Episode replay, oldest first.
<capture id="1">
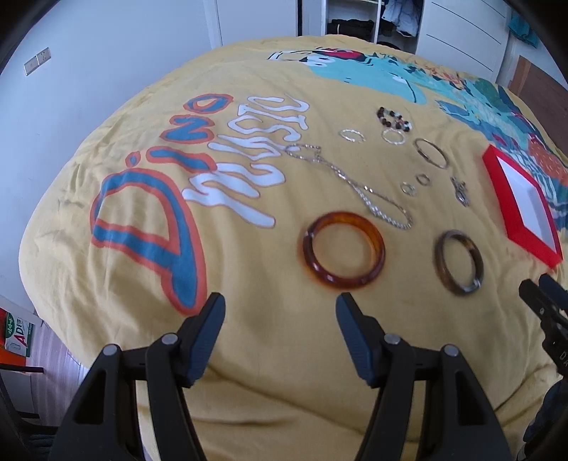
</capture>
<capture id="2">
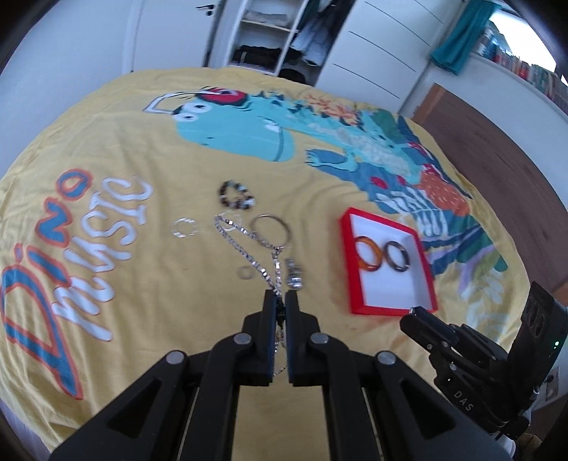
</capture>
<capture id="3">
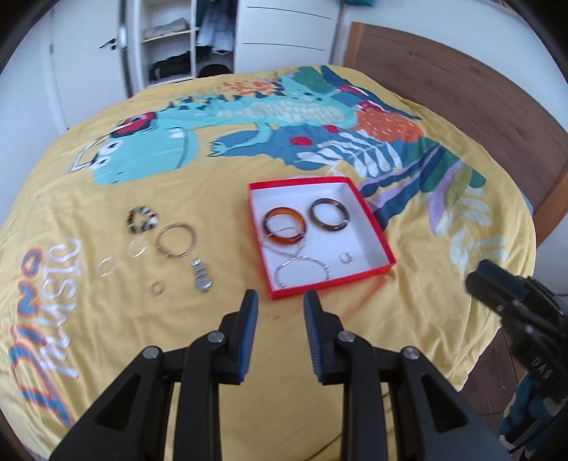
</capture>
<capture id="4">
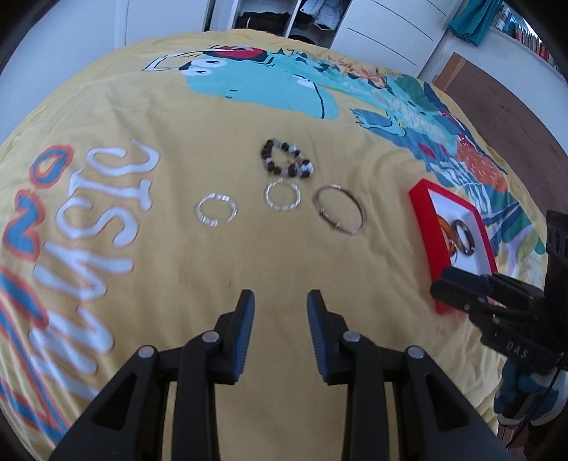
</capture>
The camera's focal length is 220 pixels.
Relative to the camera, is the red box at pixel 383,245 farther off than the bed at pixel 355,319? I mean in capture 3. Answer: yes
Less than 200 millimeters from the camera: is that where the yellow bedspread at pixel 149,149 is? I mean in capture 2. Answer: no
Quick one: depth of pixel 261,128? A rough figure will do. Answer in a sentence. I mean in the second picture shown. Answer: In camera coordinates, pixel 261,128 has a depth of 559 millimeters.
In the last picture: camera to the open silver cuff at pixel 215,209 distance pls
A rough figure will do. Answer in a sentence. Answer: Seen from the camera, the open silver cuff at pixel 215,209 lies at a depth of 204 millimeters.
